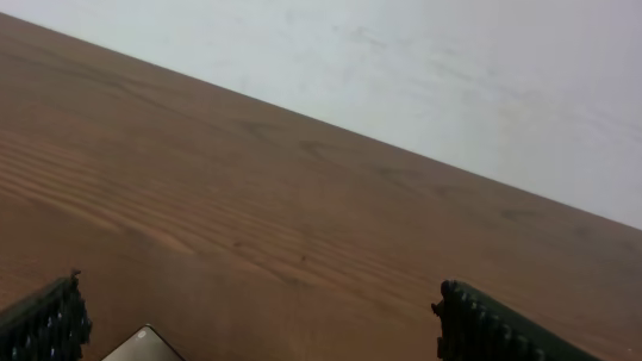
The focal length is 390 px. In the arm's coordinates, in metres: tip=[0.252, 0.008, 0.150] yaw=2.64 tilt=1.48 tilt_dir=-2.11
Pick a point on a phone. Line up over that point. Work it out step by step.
Phone: pixel (145, 359)
Spot straight below the gripper: below the picture
Gap right in the picture ≈ -0.027 m
Gap up in the picture ≈ 0.073 m
Picture right, in the arm's axes = (cos(yaw), sin(yaw)) = (cos(2.64), sin(2.64)) = (-0.877, 0.481)
Picture up, in the arm's axes = (-sin(yaw), cos(yaw)) = (-0.481, -0.877)
Move = gap right × picture right + gap up × picture up = -0.027 × (-0.877, 0.481) + 0.073 × (-0.481, -0.877) = (-0.011, -0.077) m
Target = tip + move = (0.252, 0.008) + (-0.011, -0.077) = (0.241, -0.069) m
Length of the move = √((-0.011)² + (-0.077)²) = 0.078 m
Lined up to begin with (within 0.02 m)? 0.078 ≥ 0.02, so no
